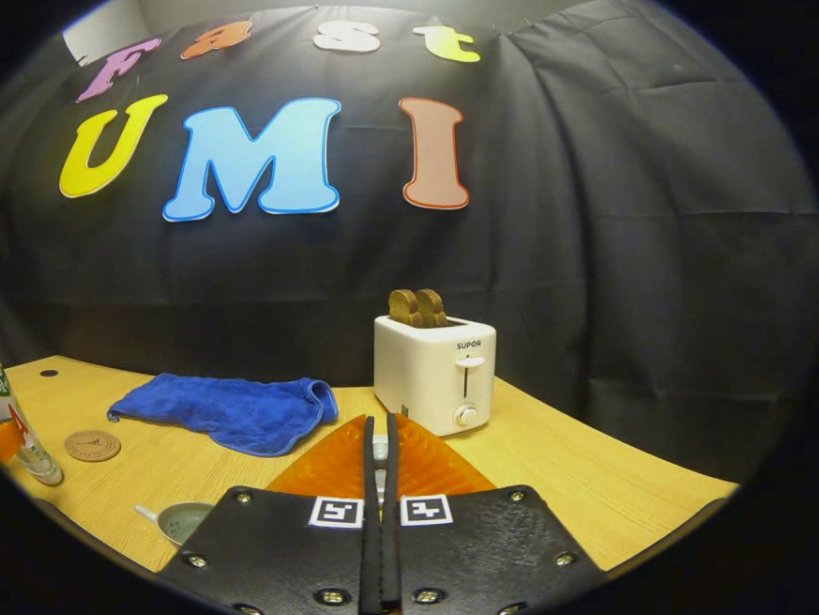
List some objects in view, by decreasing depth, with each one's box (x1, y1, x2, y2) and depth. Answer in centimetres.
blue letter M: [163, 99, 341, 222]; 54.0 cm
blue towel: [107, 374, 338, 457]; 37.5 cm
white toaster: [373, 315, 496, 437]; 34.2 cm

